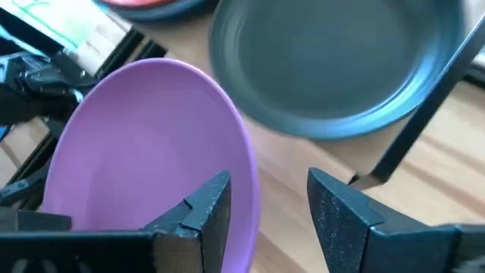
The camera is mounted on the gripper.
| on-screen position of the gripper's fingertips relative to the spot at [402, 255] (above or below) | Above. |
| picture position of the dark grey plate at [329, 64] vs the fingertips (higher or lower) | Higher. |
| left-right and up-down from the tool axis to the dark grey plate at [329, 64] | Right 6 cm and up 4 cm. |
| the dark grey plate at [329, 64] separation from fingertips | 13 cm. |
